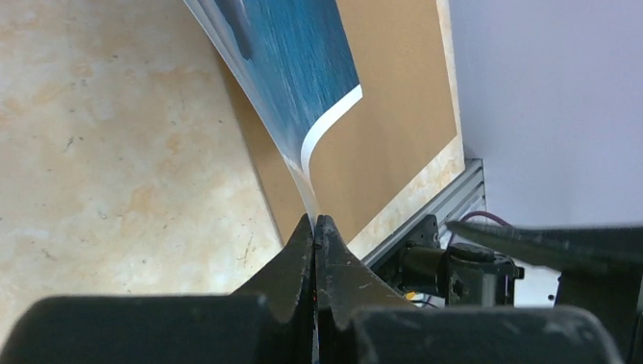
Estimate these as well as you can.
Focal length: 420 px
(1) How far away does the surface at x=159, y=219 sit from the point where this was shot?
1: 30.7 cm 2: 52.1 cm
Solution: 1
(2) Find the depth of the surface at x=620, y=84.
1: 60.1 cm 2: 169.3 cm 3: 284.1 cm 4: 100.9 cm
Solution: 1
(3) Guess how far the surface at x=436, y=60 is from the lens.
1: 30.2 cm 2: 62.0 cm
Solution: 2
